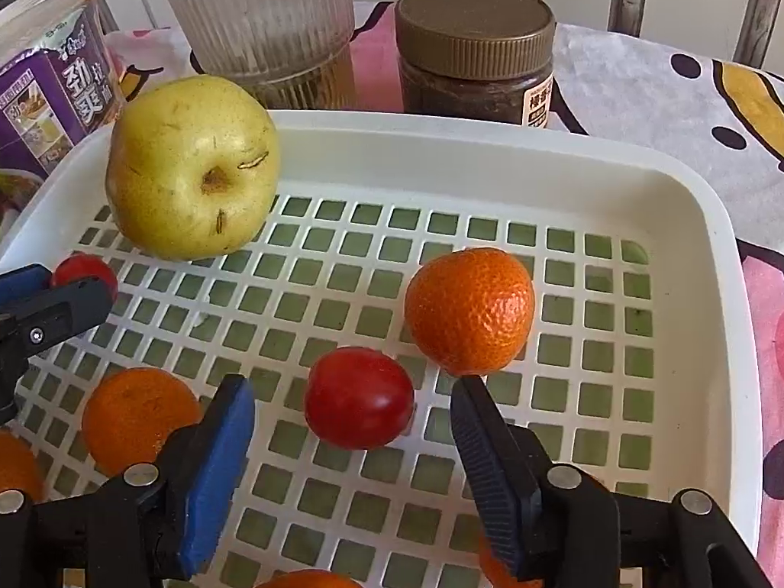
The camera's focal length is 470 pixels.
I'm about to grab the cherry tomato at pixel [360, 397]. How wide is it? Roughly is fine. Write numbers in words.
three centimetres
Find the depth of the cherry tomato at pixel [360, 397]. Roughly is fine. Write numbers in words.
twelve centimetres
